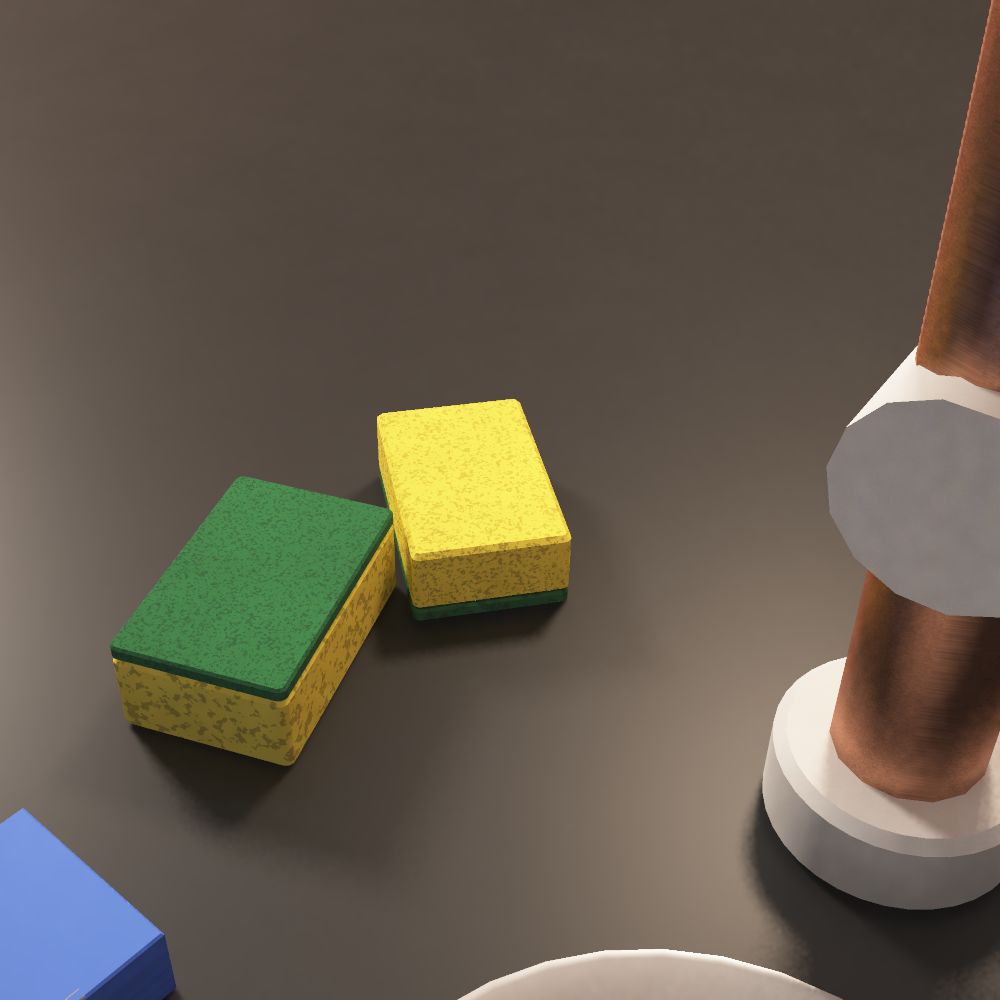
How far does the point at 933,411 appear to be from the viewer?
363 mm

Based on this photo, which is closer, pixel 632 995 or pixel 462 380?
pixel 632 995

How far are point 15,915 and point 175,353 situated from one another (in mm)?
345

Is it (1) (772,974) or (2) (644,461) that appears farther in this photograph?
(2) (644,461)

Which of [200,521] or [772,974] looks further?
[200,521]

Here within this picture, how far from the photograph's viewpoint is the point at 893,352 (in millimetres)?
722

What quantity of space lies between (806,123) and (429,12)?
30.8cm

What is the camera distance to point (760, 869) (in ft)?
1.571

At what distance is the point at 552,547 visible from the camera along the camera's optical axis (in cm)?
55.7

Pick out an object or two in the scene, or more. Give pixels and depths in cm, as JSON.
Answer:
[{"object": "sponge", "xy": [472, 510], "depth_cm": 56.7}]

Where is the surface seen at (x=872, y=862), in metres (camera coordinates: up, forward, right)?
(-0.114, 0.454, 0.117)

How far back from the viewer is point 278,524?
55.0 centimetres

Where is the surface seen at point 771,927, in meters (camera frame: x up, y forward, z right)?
(-0.136, 0.462, 0.087)

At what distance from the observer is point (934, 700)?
43.0cm

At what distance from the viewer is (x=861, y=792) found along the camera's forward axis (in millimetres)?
460

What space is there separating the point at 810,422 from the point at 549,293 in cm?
16.4

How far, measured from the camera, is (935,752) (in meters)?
0.443

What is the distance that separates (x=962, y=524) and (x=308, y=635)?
0.756 feet
